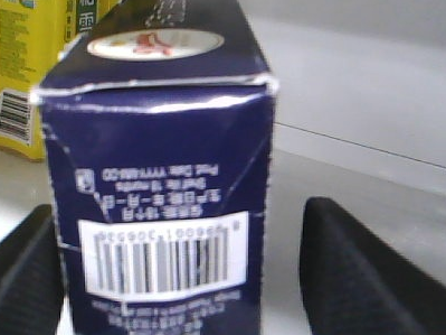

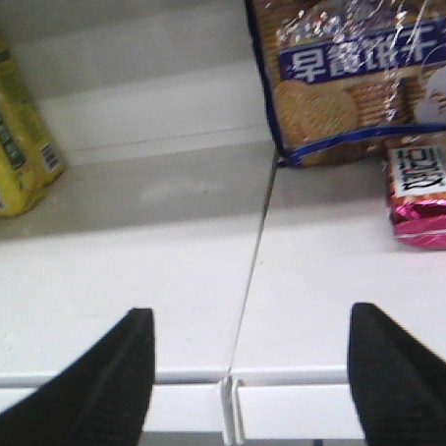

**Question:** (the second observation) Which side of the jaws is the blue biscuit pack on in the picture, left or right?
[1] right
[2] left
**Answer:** 1

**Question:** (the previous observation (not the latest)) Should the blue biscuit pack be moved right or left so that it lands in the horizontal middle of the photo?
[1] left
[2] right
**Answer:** 2

